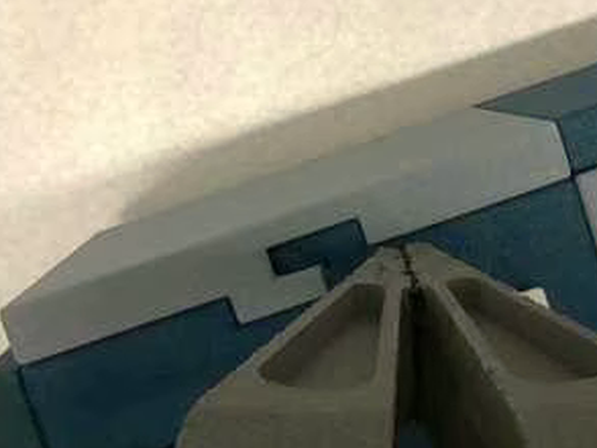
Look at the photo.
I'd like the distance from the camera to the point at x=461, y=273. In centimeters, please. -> Around 12.0cm.
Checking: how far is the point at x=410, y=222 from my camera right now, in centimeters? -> Around 14.9cm.
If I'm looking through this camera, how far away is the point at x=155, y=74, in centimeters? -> Around 23.2cm.
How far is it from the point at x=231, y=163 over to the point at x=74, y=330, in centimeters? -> Around 9.2cm.
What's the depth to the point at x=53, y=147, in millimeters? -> Around 235mm.
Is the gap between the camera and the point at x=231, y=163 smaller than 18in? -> Yes.
